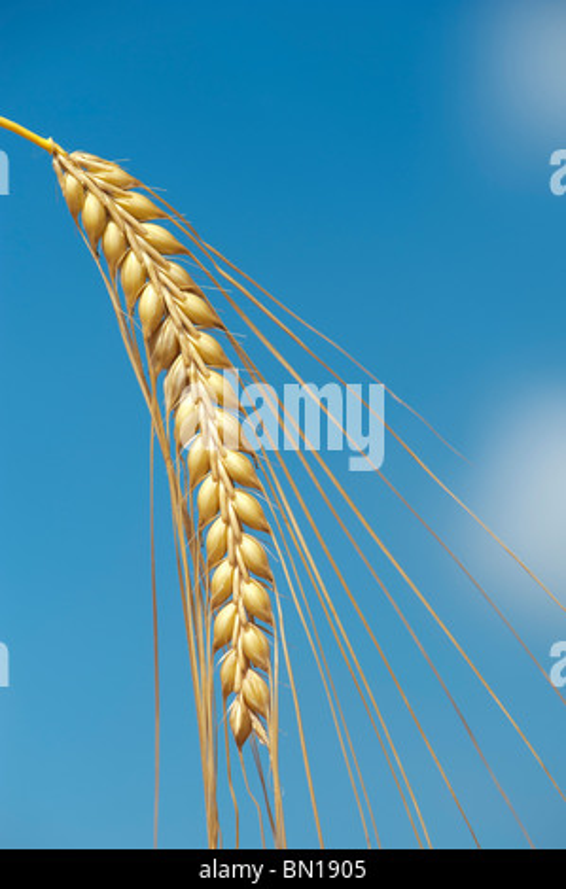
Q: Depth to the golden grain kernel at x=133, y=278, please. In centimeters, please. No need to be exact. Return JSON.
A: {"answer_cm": 18}
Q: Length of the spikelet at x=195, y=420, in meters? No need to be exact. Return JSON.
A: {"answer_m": 0.08}
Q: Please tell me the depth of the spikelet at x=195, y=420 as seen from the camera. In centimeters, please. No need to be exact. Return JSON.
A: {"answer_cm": 18}
